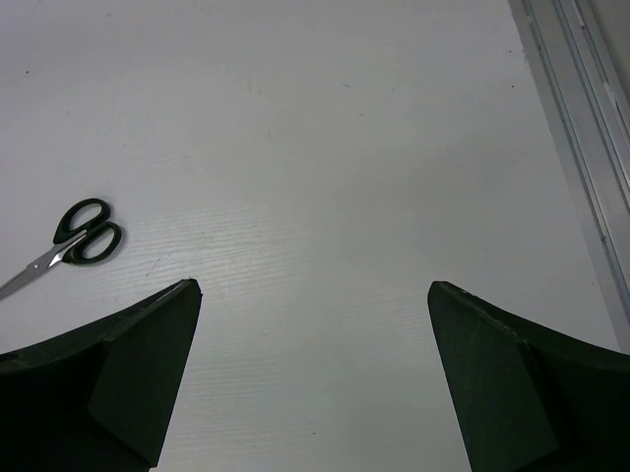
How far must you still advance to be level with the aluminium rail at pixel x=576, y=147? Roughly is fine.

Around 21 cm to go.

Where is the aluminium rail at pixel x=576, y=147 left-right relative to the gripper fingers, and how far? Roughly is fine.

Best guess: 24 cm right.

